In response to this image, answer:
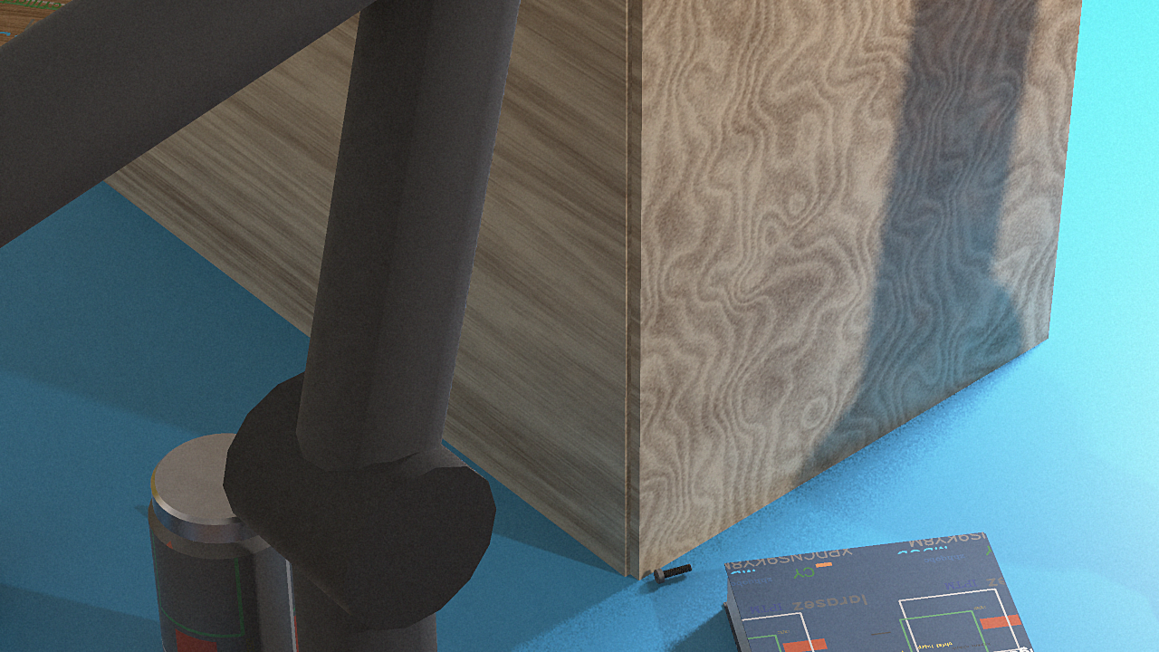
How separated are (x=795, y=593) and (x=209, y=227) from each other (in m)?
0.440

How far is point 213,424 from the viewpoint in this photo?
1.759 metres

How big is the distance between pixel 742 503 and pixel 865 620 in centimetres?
12.0

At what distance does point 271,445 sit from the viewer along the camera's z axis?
1398 millimetres

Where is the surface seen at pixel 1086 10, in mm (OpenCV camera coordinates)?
(319, -199, 2081)

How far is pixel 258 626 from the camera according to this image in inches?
59.99

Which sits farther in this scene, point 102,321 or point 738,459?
point 102,321

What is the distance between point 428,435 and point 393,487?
30 mm

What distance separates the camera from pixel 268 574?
150.9 centimetres

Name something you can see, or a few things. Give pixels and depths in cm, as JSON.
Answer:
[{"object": "bolt", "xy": [670, 572], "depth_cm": 165.5}]

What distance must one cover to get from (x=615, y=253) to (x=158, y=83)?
0.374 m

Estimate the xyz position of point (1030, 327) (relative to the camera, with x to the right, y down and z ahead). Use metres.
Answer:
(0.245, 0.001, 1.796)

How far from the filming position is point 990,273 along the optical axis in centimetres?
174.3

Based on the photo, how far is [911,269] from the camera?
1.691 metres

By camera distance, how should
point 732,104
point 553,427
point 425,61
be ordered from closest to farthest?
point 425,61 → point 732,104 → point 553,427

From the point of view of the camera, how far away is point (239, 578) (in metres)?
1.503

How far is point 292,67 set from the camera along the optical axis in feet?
5.606

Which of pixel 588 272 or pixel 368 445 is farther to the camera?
pixel 588 272
